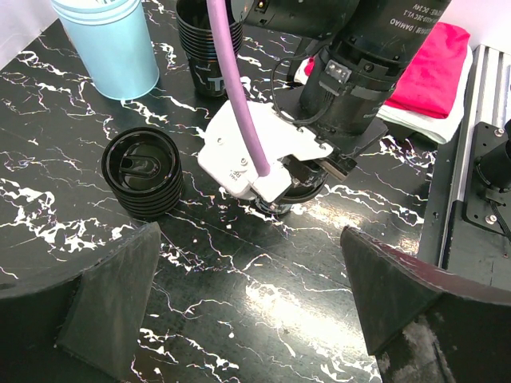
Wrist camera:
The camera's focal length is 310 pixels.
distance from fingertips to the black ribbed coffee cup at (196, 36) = 33.3 centimetres
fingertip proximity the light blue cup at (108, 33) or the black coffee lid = the black coffee lid
